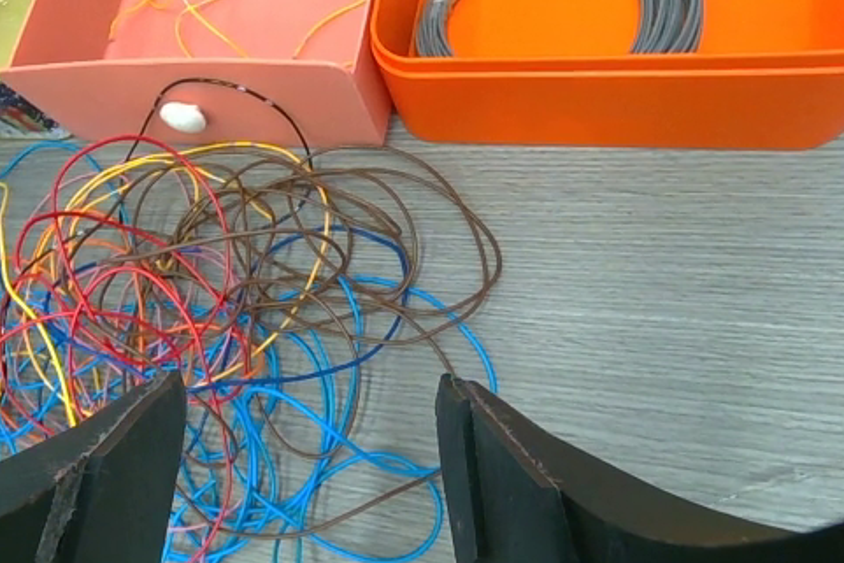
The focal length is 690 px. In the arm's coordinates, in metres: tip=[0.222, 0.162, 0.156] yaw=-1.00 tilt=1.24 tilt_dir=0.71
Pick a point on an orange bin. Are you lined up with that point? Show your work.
Orange bin: at (783, 71)
Where the gripper would land if it went straight down: (440, 470)
Gap right in the image ≈ 0.130 m
Gap up in the image ≈ 0.120 m
Image right, in the arm's axes = (cos(yaw), sin(yaw)) = (cos(-1.00), sin(-1.00)) = (0.540, -0.841)
Image up, in the arm's axes = (-sin(yaw), cos(yaw)) = (0.841, 0.540)
Move = gap right · image right + gap up · image up = 0.130 · (0.540, -0.841) + 0.120 · (0.841, 0.540) = (0.171, -0.045) m
Goal = tip + move = (0.222, 0.162) + (0.171, -0.045) = (0.393, 0.117) m
Distance to move = √(0.171² + (-0.045)²) = 0.177 m
Lined up (within 0.02 m)? 0.177 ≥ 0.02, so no
